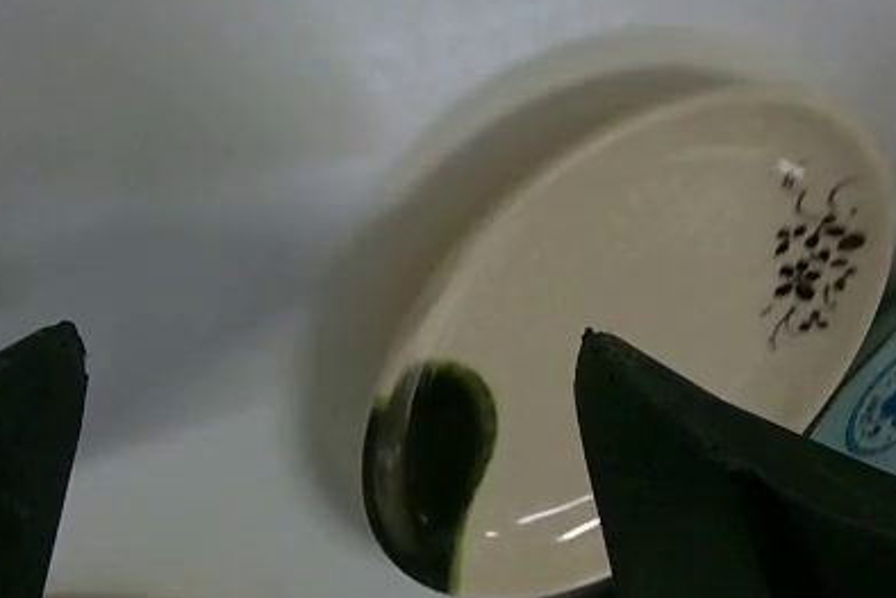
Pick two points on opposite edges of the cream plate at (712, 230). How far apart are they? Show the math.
Actual span ~ 15.4 cm
Edges: (371, 522), (874, 150)
Span in the image = sqrt((874 - 371)**2 + (522 - 150)**2) = 626 px
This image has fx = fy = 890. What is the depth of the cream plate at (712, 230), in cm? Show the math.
Distance = focal length * actual span / span in the image = 890 * 15.4 / 626 = 21.9 cm
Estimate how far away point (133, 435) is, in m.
0.184
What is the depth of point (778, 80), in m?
0.206
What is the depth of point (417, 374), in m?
0.196
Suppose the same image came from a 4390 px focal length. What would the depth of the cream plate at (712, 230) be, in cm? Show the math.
Distance = focal length * actual span / span in the image = 4390 * 15.4 / 626 = 108.0 cm
